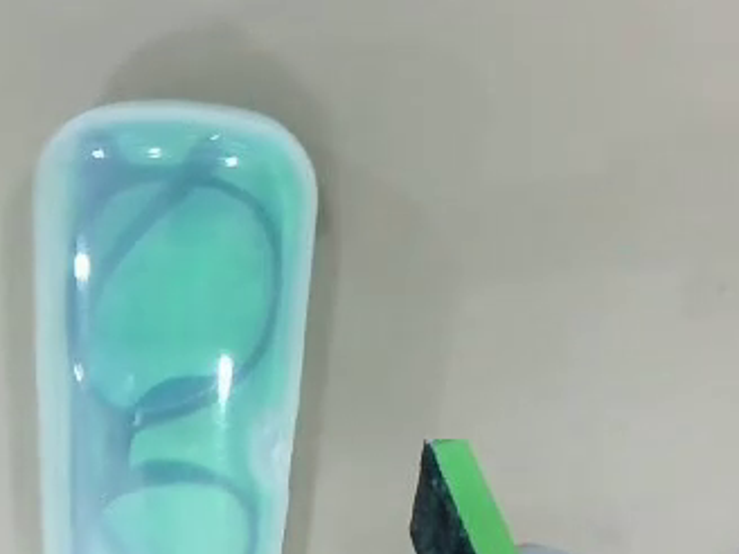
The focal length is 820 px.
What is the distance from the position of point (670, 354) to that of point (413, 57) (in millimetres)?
107

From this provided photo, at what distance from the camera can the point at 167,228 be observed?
0.559 feet

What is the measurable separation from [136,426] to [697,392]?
153mm

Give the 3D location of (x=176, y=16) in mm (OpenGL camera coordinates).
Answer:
(-43, 60, -176)

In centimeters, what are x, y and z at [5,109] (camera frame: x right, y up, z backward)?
(-8.6, 4.0, -17.7)

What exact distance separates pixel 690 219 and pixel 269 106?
11.2cm

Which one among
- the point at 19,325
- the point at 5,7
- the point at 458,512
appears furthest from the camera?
the point at 19,325

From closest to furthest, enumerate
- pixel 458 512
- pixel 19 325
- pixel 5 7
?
pixel 458 512 → pixel 5 7 → pixel 19 325

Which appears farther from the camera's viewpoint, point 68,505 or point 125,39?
point 68,505

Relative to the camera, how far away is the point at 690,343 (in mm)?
215

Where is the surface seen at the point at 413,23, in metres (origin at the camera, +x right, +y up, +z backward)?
(0.011, 0.058, -0.182)

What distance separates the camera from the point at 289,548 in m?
0.222

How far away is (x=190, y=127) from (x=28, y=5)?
5.2 centimetres

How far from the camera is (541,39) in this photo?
18.6 cm

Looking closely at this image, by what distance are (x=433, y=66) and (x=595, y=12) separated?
43mm

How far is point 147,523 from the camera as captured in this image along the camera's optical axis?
0.191 metres

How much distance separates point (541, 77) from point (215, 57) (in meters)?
0.077

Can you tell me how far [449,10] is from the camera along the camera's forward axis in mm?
182

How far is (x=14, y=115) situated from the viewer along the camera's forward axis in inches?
7.02

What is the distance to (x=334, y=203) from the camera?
0.633ft

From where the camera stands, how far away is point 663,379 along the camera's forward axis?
217 millimetres

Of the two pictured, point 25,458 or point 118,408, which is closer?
point 118,408

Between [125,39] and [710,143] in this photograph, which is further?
[710,143]
